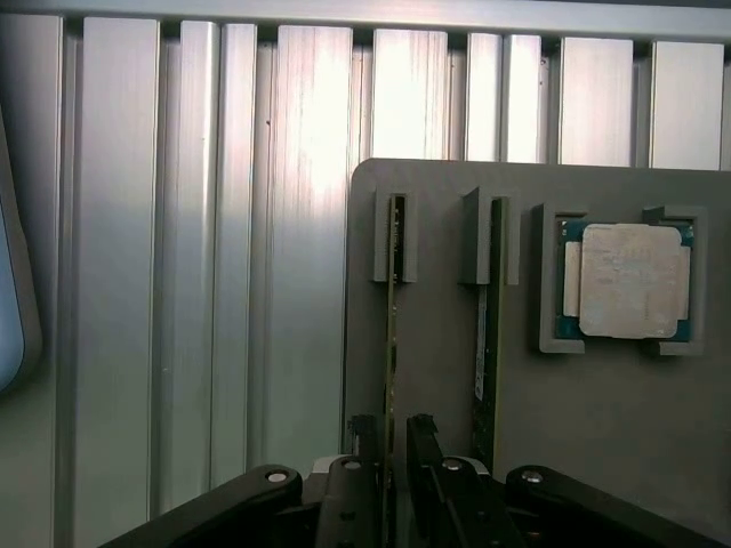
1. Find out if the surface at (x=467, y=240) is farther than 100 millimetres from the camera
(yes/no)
yes
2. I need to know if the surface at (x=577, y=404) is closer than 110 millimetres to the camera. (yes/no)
no
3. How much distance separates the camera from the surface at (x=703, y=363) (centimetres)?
~18.3 centimetres
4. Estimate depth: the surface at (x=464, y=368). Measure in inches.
~7.1 inches
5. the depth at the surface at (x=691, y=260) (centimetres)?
~17.2 centimetres
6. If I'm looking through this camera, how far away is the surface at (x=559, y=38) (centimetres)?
~19.1 centimetres
